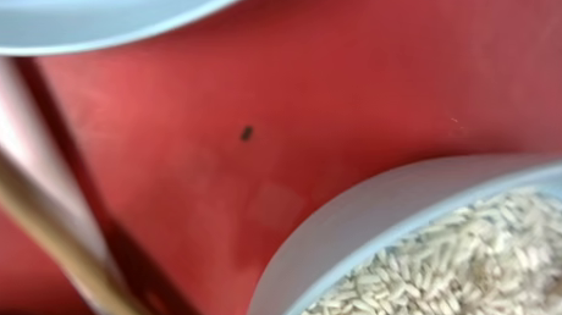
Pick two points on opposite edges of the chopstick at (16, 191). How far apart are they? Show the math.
Actual size ≈ 1.0 cm
Edges: (1, 207), (27, 181)
Size in the image = √((27 - 1)² + (207 - 181)²) = 37 px
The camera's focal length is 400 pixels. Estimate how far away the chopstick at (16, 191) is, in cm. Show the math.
Distance = focal length · actual size / size in the image = 400 · 1.0 / 37 = 10.8 cm
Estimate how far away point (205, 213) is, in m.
0.11
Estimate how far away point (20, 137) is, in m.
0.10
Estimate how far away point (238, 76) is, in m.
0.09
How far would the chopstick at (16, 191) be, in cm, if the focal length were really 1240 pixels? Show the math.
Distance = focal length · actual size / size in the image = 1240 · 1.0 / 37 = 33.5 cm
